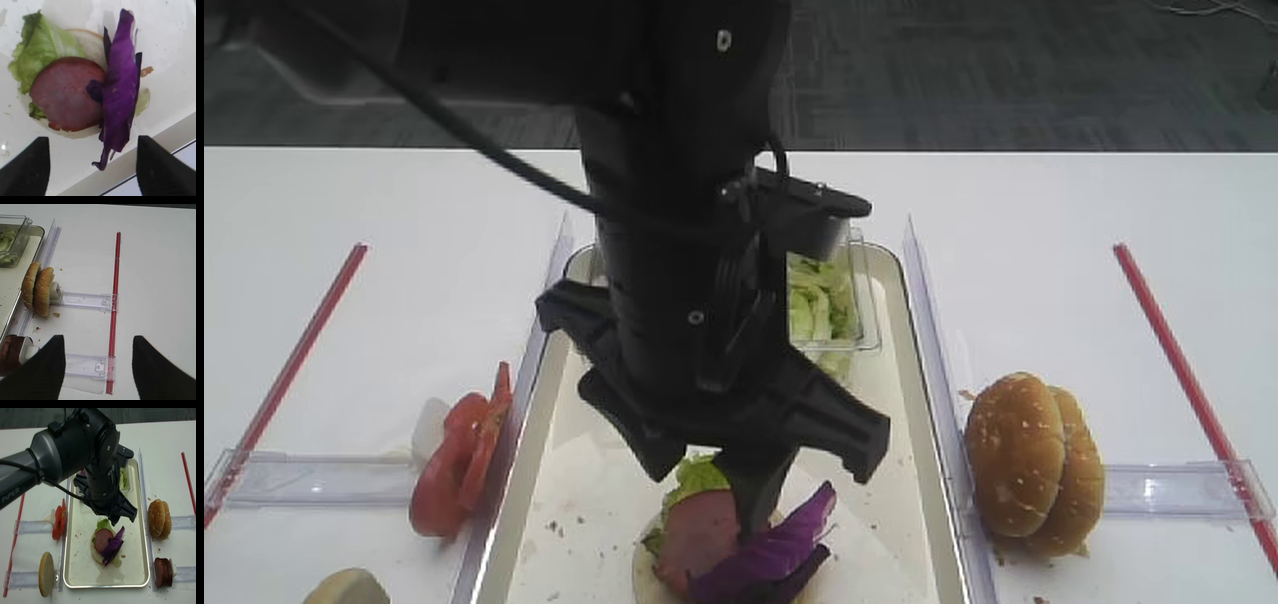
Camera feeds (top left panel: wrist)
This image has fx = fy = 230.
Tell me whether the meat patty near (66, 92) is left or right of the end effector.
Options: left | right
left
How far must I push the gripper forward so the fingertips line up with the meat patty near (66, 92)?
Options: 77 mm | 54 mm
54 mm
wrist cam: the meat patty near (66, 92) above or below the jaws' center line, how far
up: 15 mm
